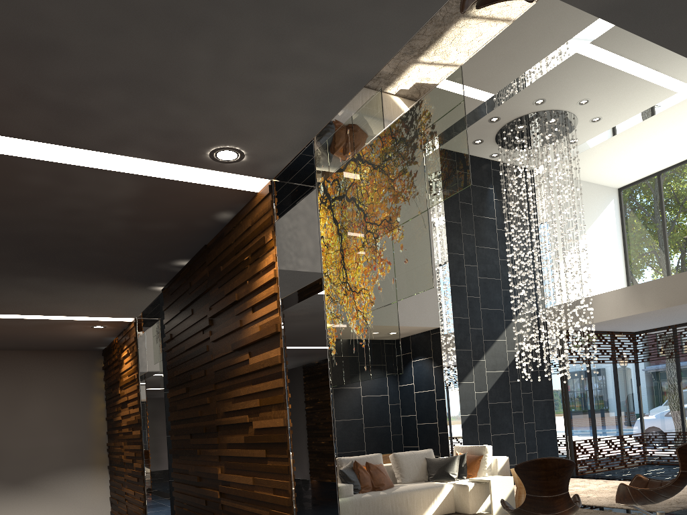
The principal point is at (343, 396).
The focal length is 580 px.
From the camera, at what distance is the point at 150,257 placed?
482 centimetres

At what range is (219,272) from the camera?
170 inches

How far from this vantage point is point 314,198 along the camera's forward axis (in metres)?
3.63

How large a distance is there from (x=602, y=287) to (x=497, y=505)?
6.78 meters

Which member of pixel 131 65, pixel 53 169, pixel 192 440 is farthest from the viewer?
pixel 192 440

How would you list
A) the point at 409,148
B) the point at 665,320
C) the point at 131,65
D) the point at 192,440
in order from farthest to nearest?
the point at 665,320, the point at 192,440, the point at 409,148, the point at 131,65

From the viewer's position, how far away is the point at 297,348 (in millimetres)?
3487

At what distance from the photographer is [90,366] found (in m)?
9.52

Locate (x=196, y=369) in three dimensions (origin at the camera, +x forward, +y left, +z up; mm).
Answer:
(4984, 1269, 235)

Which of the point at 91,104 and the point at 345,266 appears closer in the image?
the point at 91,104

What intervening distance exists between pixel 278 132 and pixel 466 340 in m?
7.45

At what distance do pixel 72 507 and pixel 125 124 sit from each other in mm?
7877

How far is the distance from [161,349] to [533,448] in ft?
22.3

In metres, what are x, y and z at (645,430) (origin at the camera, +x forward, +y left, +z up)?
(12.15, -6.35, -0.72)

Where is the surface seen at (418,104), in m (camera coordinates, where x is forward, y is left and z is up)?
(4.19, -0.54, 2.12)

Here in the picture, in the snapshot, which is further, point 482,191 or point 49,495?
point 482,191

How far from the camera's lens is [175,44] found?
7.28ft

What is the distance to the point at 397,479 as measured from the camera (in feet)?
26.0

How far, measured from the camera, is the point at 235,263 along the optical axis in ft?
13.1

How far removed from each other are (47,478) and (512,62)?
907cm

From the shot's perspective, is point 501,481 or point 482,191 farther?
point 482,191

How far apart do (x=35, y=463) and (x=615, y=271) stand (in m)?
11.6

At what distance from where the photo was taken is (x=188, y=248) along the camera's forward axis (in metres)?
4.66
